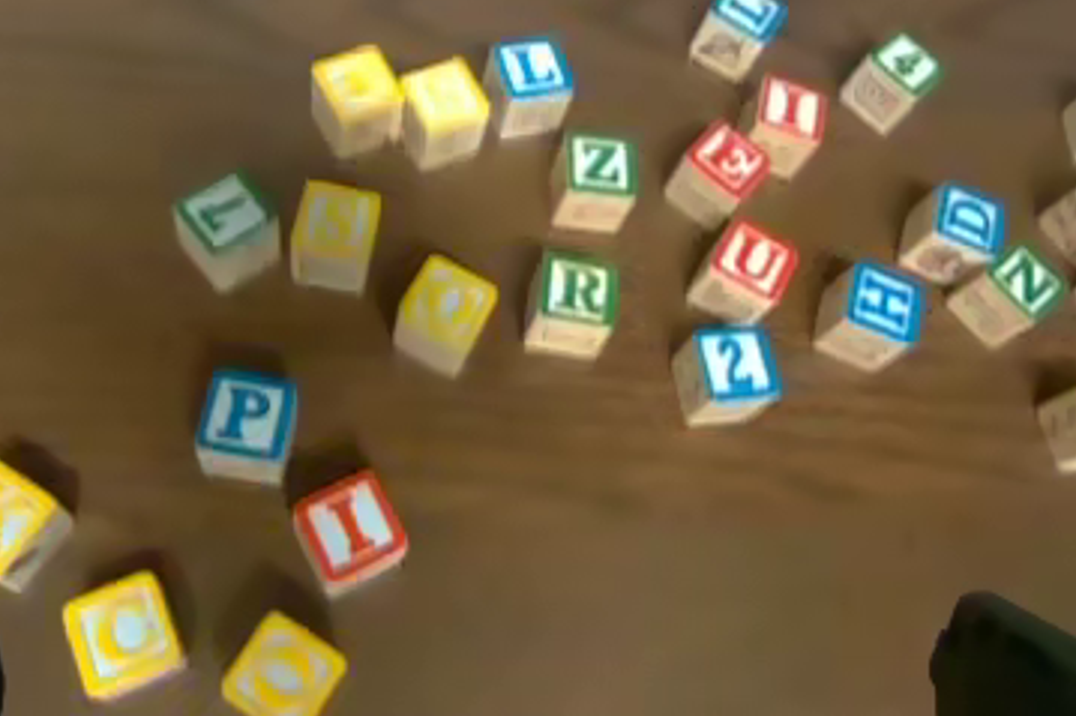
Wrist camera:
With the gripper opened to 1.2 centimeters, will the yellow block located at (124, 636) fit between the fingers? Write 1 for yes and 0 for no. 0
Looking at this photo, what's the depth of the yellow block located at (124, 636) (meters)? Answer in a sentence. Looking through the camera, the yellow block located at (124, 636) is about 0.303 meters away.
